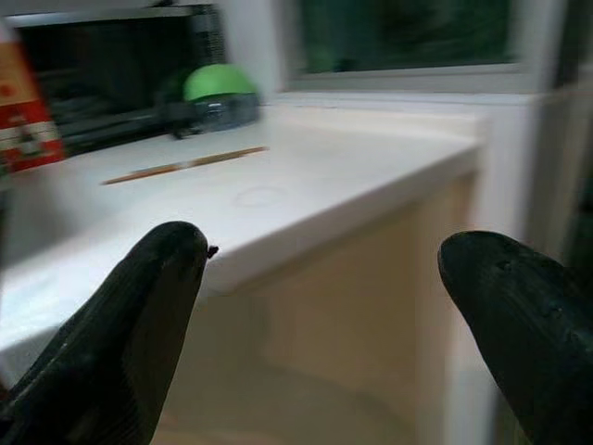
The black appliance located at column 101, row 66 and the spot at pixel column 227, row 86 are 0.280 m apart.
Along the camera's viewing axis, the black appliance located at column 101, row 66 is 0.828 m out.
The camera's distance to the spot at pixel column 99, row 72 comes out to 0.830 m.
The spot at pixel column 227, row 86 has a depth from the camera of 0.835 m.
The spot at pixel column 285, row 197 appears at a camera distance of 0.408 m.
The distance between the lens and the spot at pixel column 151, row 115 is 0.899 m.
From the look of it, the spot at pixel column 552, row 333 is 0.063 m from the camera.
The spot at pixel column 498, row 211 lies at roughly 0.500 m from the camera.
